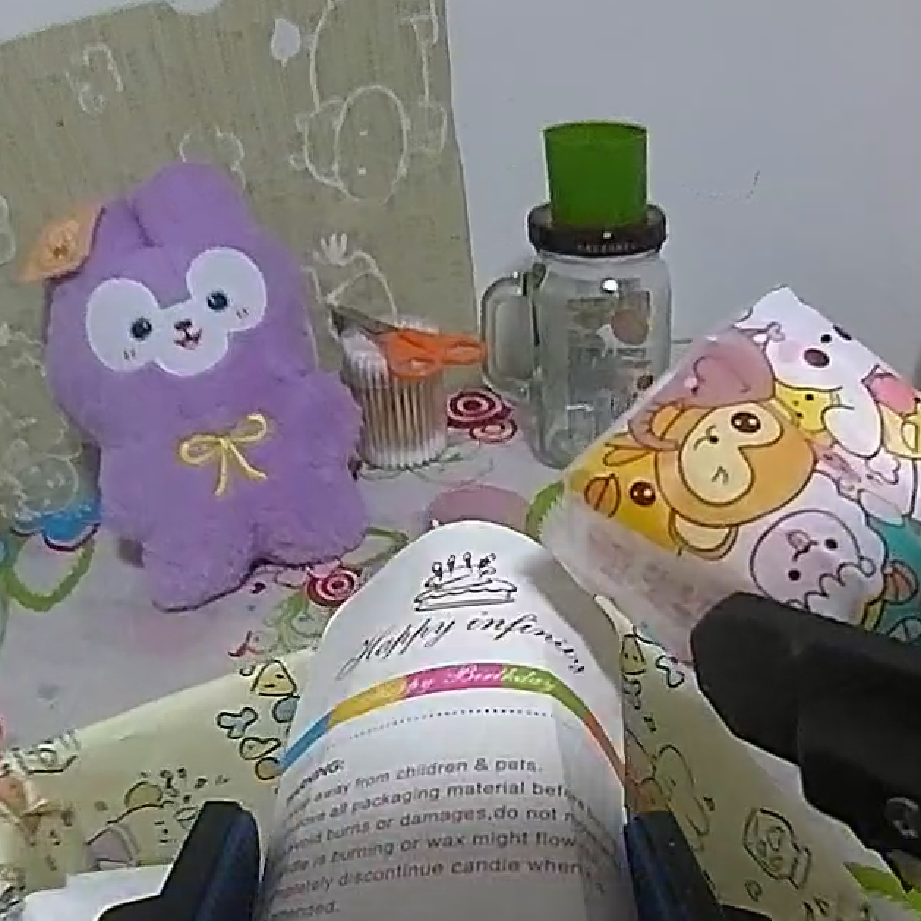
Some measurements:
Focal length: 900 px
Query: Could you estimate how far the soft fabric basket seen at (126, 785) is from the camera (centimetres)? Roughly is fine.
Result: 26 centimetres
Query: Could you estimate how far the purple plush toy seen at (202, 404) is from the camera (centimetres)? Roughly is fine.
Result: 41 centimetres
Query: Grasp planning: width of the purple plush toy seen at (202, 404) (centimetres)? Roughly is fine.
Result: 13 centimetres
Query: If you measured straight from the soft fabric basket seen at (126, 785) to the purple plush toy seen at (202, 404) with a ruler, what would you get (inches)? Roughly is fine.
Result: 8 inches
